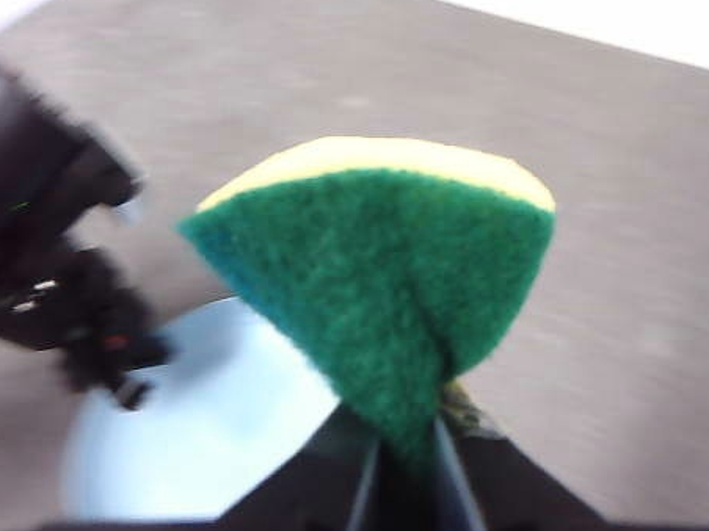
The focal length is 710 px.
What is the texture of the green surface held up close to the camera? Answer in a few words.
Rough and fuzzy
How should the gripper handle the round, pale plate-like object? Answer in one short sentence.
Grip it gently by the rim and keep it level.
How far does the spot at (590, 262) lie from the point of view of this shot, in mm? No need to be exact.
The camera is 538 mm from the spot at (590, 262).
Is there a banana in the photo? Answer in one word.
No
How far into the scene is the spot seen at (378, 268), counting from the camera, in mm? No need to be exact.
104 mm.
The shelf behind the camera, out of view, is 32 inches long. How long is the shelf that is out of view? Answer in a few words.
32 inches
